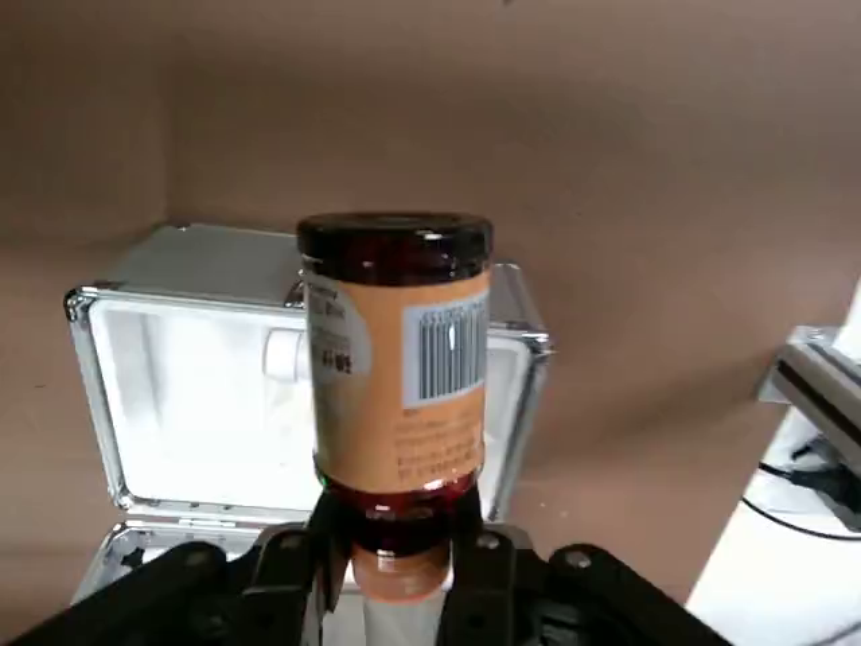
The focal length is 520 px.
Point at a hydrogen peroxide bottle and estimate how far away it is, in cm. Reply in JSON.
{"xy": [396, 281], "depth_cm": 10.1}
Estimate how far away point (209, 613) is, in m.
0.095
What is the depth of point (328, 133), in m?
0.332
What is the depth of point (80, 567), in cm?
52.7
